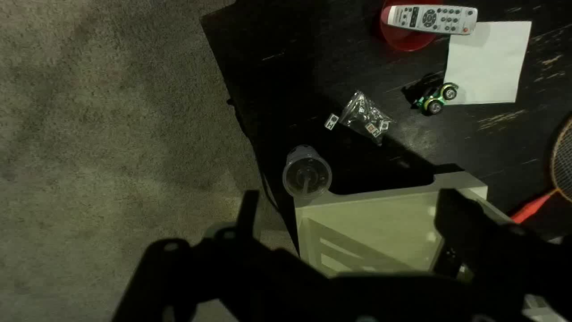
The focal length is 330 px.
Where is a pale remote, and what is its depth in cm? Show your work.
Position in the image: (430, 18)
Edges: (381, 14), (476, 21)
Apparent size = √((476 - 381)² + (21 - 14)²) = 95 px
Actual size ≈ 16.8 cm
Distance from the camera = focal length · actual size / apparent size = 330 · 16.8 / 95 = 58.4 cm
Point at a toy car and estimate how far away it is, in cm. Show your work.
Position in the image: (439, 94)
Edges: (423, 110), (452, 83)
Apparent size = √((452 - 423)² + (110 - 83)²) = 40 px
Actual size ≈ 7.7 cm
Distance from the camera = focal length · actual size / apparent size = 330 · 7.7 / 40 = 63.5 cm
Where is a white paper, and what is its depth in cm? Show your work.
Position in the image: (487, 52)
Edges: (487, 22), (487, 103)
Apparent size = 103 - 22 = 81 px
Actual size ≈ 16.8 cm
Distance from the camera = focal length · actual size / apparent size = 330 · 16.8 / 81 = 68.4 cm
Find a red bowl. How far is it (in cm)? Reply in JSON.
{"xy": [408, 40], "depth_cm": 65.7}
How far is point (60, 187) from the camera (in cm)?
121.6
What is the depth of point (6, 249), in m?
1.30
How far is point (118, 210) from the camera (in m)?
1.26
